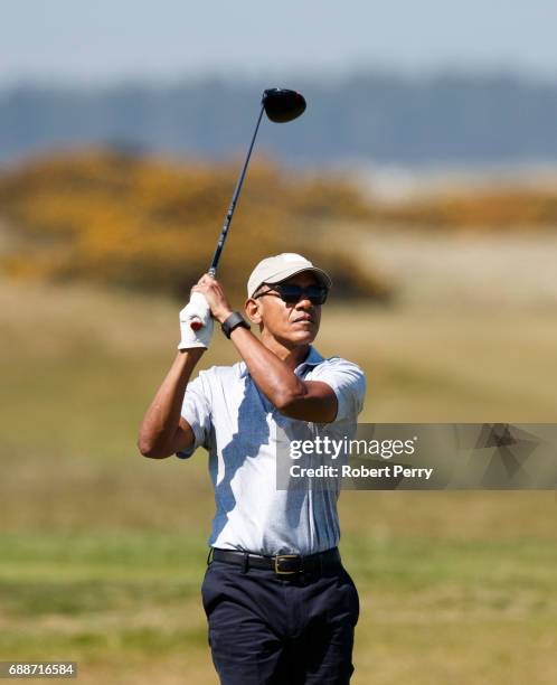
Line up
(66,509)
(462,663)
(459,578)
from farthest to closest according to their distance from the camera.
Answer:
(66,509), (459,578), (462,663)

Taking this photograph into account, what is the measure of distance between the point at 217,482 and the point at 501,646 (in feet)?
40.1

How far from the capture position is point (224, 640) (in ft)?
38.2

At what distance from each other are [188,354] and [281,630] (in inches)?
40.7

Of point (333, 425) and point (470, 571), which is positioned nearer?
point (333, 425)

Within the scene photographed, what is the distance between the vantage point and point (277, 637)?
11.6 m

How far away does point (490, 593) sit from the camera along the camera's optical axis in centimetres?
3003

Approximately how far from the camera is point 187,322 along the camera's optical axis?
36.7 ft

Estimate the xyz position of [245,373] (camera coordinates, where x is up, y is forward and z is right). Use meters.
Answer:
(-0.11, 11.90, -0.12)

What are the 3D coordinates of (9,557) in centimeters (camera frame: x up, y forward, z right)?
(-235, 3722, -294)

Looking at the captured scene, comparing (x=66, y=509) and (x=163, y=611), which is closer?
(x=163, y=611)

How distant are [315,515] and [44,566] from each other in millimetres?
23833

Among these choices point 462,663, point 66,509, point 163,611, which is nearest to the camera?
point 462,663

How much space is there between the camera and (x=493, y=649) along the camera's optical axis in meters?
23.4

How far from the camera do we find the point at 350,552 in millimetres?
39625

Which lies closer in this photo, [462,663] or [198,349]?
[198,349]

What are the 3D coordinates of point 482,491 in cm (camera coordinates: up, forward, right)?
(-277, 6334, 379)

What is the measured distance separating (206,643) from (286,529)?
12466 mm

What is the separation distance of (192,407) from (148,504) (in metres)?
43.7

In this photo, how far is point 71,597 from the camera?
2884 cm

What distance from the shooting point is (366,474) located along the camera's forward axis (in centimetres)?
1487

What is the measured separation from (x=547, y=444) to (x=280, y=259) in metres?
11.6

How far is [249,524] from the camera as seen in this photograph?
11.5 m
